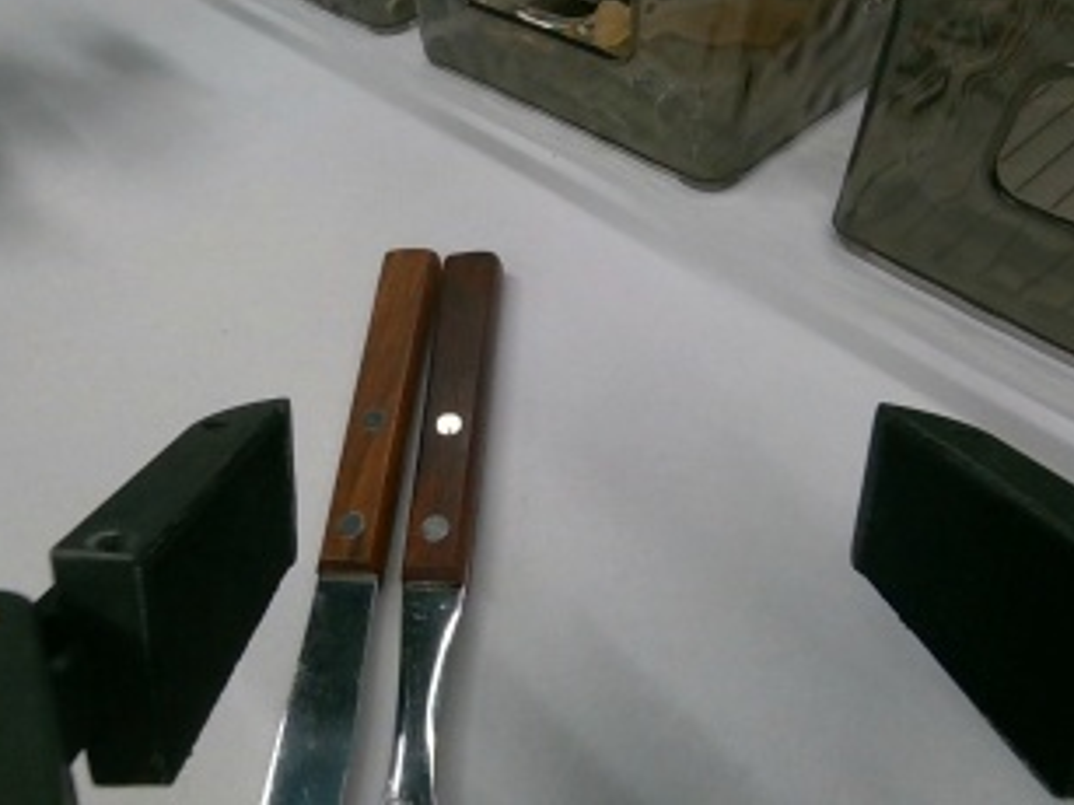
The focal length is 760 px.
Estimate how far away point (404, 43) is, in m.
0.32
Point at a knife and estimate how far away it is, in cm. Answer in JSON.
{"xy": [313, 750], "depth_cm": 13.4}
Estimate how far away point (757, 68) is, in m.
0.21
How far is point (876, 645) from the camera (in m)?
0.14
